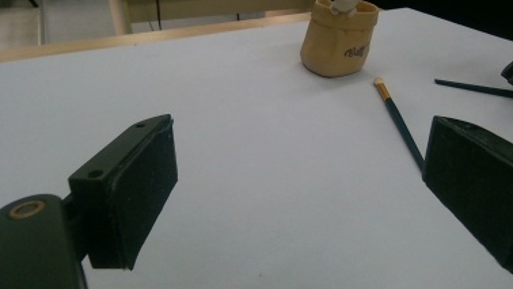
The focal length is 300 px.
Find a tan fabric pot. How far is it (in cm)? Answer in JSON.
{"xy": [334, 49], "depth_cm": 33.5}
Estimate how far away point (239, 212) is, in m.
0.192
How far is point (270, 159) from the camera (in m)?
0.235
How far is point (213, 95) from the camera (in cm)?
30.3
